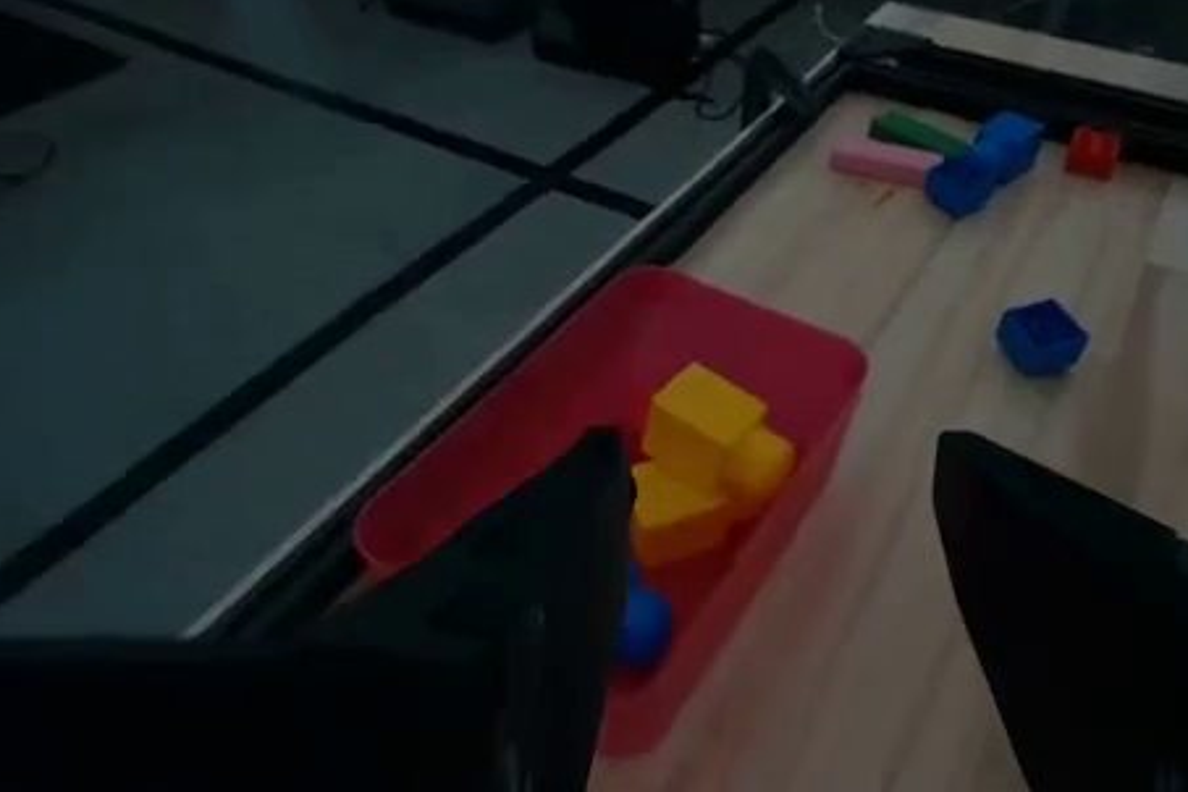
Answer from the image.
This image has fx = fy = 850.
depth check: moving the long red block @ (879, 161) to the yellow block @ (704, 413), does it go closer to the camera or farther from it?
closer
Hey, can you tell me if the yellow block @ (704, 413) is wider than 0.8 inches?
yes
Express, in the camera's frame, the shift needed to bring the long red block @ (879, 161) to the location of the blue block @ (1042, 336): left/right, up/down, forward/back.
2.2 inches to the right / 4.7 inches down / 5.7 inches back
If the robot picked up the yellow block @ (704, 413), which horizontal direction would it need to carry it to reach the blue block @ (1042, 336)?
right
Against the yellow block @ (704, 413), is the long red block @ (879, 161) down or up in the picture?
up
Is the gripper opening of 2.1 inches wide enough to fit around the blue block @ (1042, 336)?
yes
